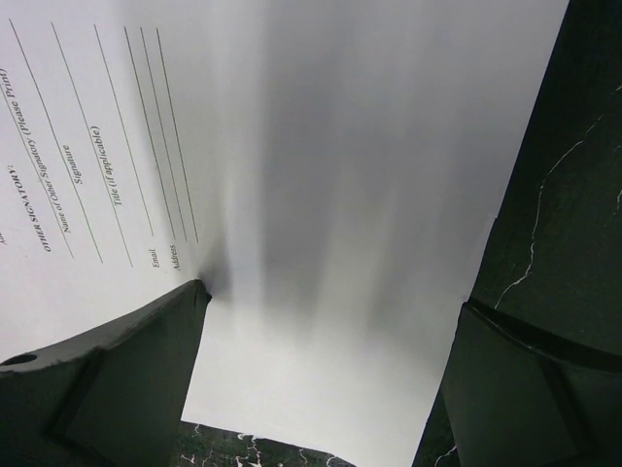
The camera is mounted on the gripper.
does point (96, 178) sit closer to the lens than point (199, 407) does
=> Yes
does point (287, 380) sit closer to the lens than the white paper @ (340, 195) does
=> No
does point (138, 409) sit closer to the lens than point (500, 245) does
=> Yes
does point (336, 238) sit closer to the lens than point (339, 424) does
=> Yes
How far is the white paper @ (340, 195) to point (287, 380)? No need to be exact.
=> Around 4 inches
